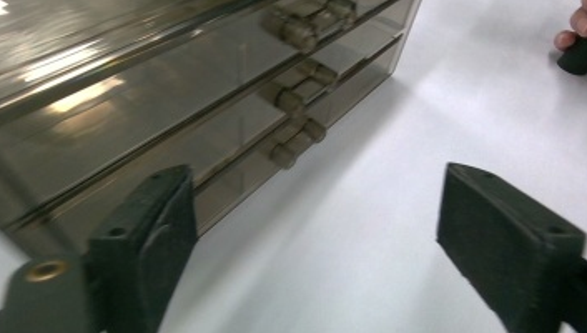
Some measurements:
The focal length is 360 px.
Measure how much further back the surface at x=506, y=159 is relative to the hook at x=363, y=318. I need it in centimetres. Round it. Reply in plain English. I can't see the hook here.
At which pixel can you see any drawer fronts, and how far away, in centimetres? x=137, y=87, 8 centimeters
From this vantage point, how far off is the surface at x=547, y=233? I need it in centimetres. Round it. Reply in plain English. Seen from the camera, the surface at x=547, y=233 lies at a depth of 7 centimeters.
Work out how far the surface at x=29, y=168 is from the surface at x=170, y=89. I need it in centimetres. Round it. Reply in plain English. The real-world distance between the surface at x=29, y=168 and the surface at x=170, y=89 is approximately 4 centimeters.
